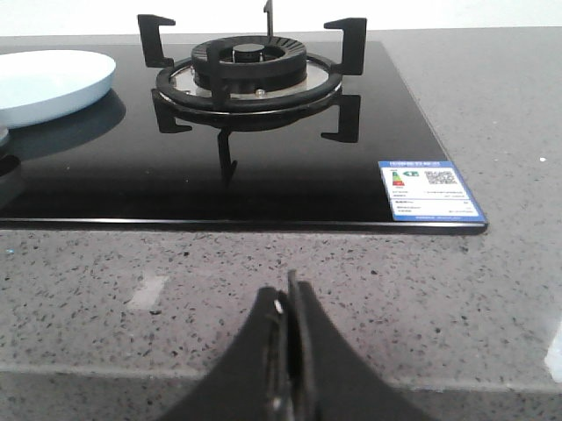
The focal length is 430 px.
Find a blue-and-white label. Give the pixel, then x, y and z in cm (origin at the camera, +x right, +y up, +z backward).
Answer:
(429, 189), at (8.7, 0.6, -24.9)

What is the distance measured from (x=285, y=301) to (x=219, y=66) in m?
0.281

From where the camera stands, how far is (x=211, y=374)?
74 millimetres

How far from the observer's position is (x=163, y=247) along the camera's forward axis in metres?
0.221

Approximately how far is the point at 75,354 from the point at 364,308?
4.58 inches

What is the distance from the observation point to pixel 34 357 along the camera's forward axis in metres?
0.167

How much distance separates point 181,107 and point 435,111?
21.6 centimetres

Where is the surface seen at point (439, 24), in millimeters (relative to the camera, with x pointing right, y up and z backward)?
(244, 267, -660)

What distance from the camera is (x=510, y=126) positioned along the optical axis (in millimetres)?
339

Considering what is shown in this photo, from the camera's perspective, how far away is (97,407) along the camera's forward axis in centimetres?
15.1

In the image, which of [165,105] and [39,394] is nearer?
[39,394]

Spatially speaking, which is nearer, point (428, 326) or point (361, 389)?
point (361, 389)

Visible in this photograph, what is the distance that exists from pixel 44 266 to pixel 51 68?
1.037ft

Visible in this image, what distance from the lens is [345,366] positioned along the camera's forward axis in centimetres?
7.5

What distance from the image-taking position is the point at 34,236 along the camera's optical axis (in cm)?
23.2

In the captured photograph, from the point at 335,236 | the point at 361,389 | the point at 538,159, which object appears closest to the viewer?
the point at 361,389

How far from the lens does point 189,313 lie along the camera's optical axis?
18.3 centimetres

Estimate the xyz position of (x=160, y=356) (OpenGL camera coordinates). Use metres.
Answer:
(-0.045, -0.060, -0.166)
